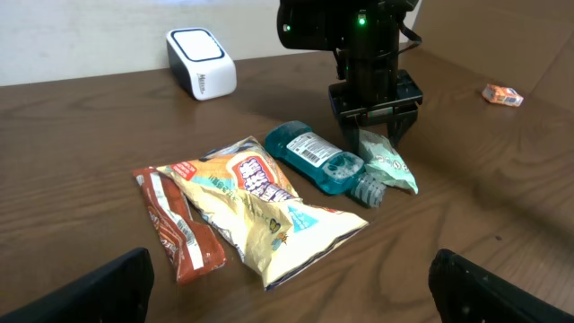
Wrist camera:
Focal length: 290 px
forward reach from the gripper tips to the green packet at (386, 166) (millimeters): 267
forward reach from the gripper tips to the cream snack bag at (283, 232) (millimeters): 123
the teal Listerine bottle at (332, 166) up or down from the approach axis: down
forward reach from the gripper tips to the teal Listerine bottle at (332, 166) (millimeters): 256
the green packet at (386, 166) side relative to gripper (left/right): right
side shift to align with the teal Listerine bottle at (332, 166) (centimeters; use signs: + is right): 5.4
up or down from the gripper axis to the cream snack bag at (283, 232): down
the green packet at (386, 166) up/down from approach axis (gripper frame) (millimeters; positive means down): 99
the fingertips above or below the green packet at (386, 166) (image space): below
